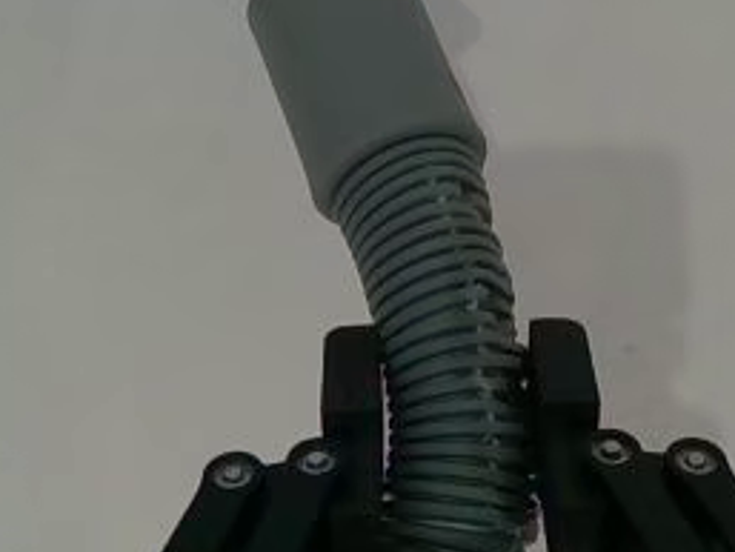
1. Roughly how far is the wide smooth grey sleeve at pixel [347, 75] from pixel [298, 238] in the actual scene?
around 13.6 cm
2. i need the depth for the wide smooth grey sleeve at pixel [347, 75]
around 17.8 cm
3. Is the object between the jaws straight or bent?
Slightly bent
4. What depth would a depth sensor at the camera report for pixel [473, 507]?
around 15.8 cm
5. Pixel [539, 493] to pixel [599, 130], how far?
around 18.6 cm
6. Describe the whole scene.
A grey ribbed hose curves up between two black gripper jaws and ends in a wider, smooth grey piece at the top. The background is a plain pale surface with soft shadows on the right. Round metal fasteners are visible on the gripper's black linkages.
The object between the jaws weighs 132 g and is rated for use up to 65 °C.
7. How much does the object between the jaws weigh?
It weighs 132 g.
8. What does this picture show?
It shows a grey ribbed hose with a smooth end piece between the black jaws of a gripper.
